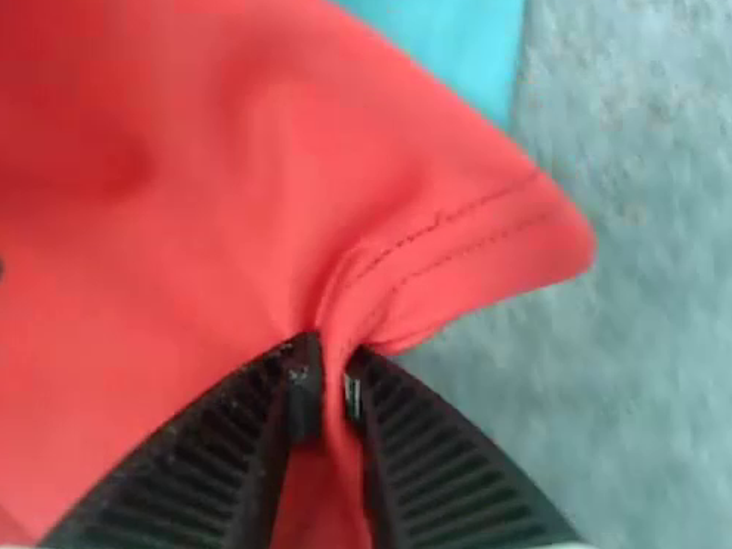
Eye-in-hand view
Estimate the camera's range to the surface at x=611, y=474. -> 0.131 m.
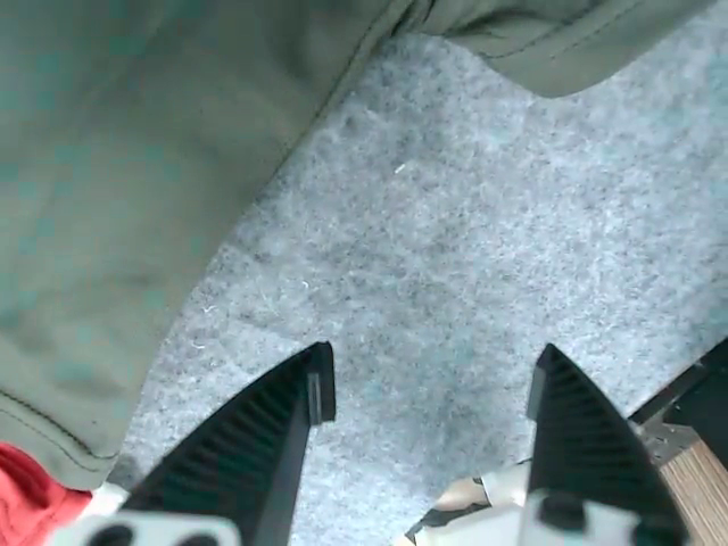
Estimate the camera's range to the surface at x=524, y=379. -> 0.211 m.
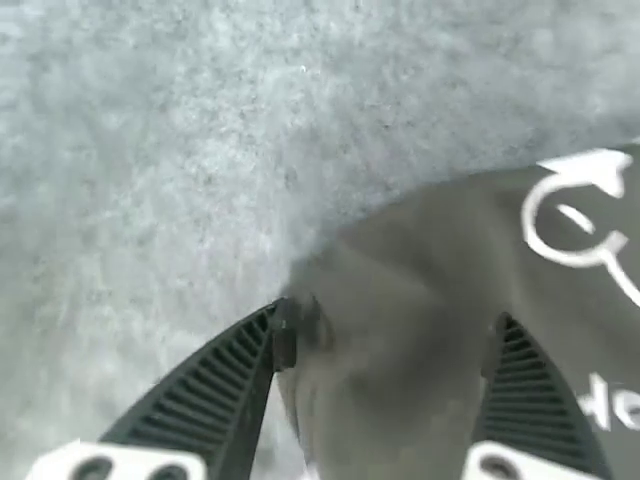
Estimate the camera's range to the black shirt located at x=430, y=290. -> 0.145 m.
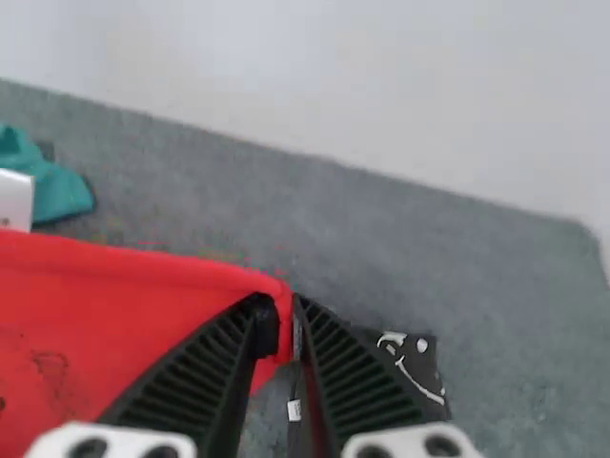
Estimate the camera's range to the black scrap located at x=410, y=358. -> 0.401 m.
